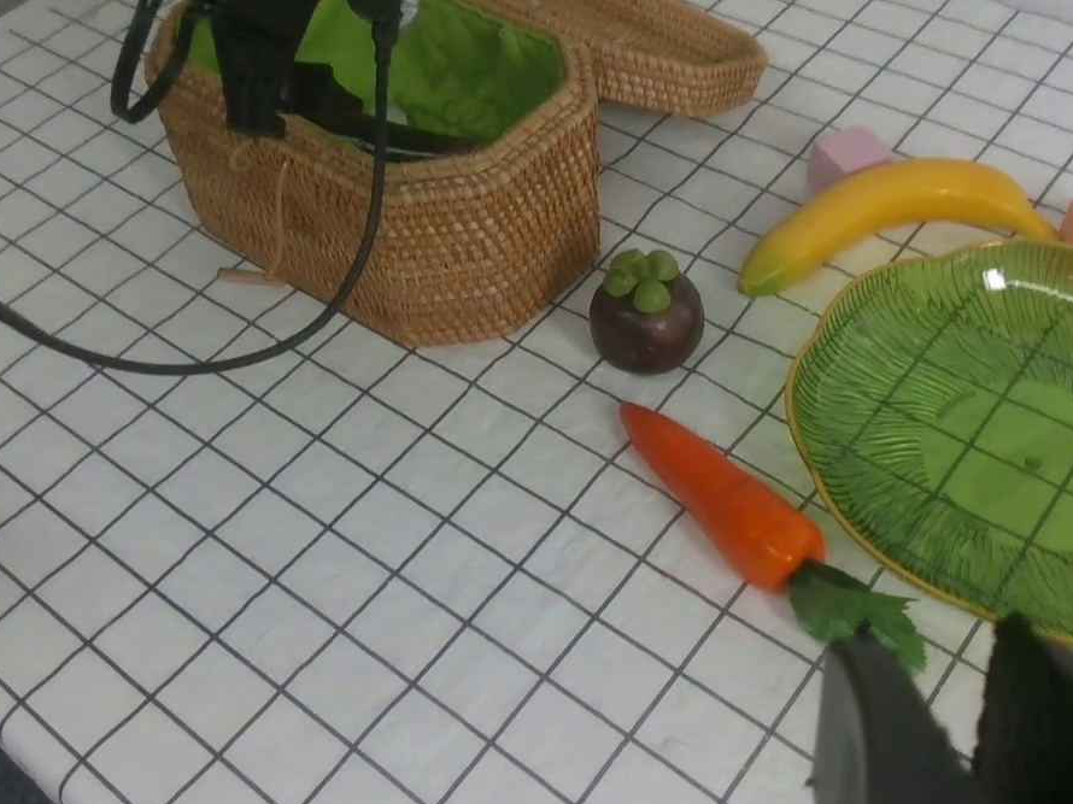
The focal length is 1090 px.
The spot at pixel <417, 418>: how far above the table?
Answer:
0 in.
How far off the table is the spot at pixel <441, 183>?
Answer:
5 in.
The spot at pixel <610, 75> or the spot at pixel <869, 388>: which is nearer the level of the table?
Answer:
The spot at pixel <869, 388>.
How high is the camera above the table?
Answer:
18 in.
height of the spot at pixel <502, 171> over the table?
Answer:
5 in.
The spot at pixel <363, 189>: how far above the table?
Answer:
4 in.
